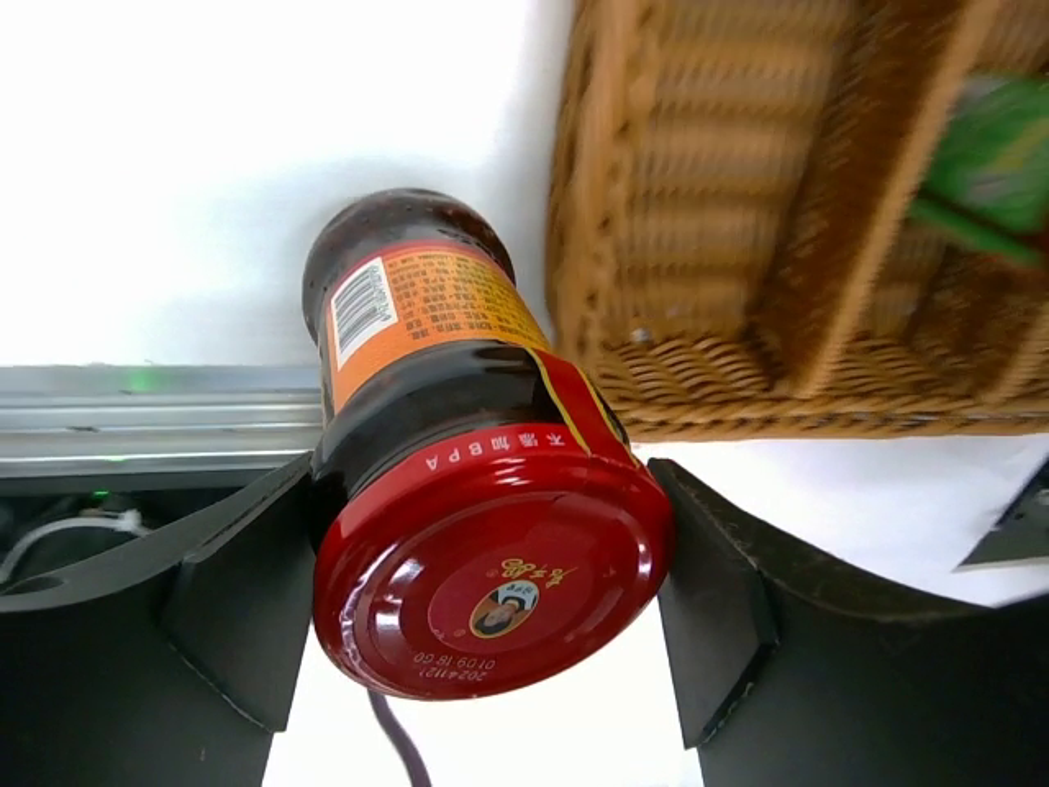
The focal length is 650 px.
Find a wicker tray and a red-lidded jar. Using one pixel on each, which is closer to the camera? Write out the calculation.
Wicker tray: at (744, 287), depth ≈ 27.1 cm
Red-lidded jar: at (494, 540), depth ≈ 10.2 cm
Compare the depths: 10.2 < 27.1
Closer to the camera: red-lidded jar
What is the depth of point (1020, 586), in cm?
47.6
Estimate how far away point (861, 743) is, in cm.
6.0
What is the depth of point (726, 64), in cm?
22.0
